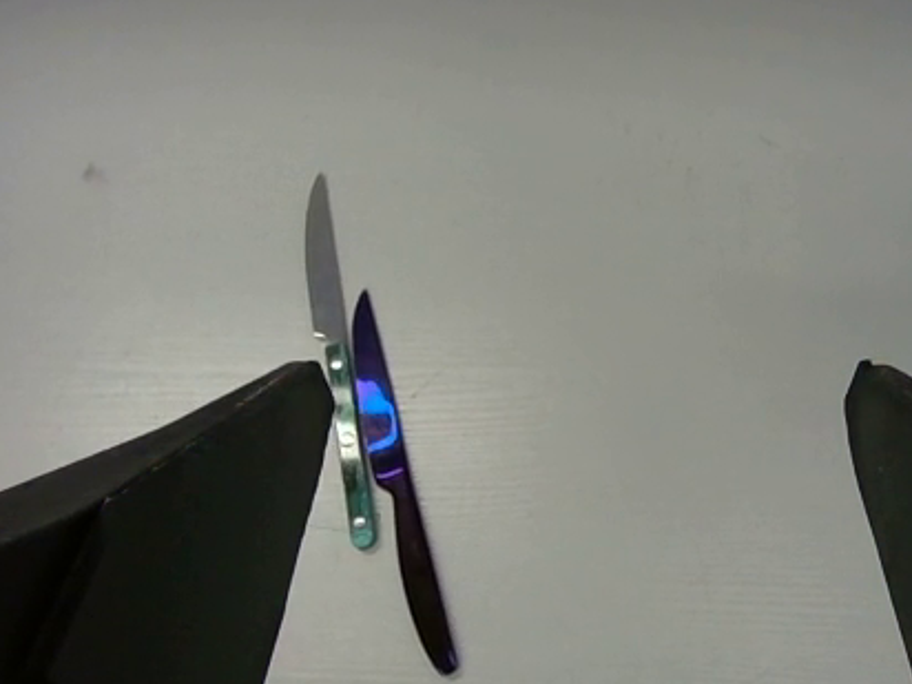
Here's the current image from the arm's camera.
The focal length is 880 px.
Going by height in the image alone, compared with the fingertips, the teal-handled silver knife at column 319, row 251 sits higher.
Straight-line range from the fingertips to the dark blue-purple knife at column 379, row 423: 34.9 cm.
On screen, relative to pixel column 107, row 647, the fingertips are higher.
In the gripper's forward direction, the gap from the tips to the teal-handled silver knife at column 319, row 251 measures 26.5 cm.
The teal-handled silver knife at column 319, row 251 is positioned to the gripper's left.
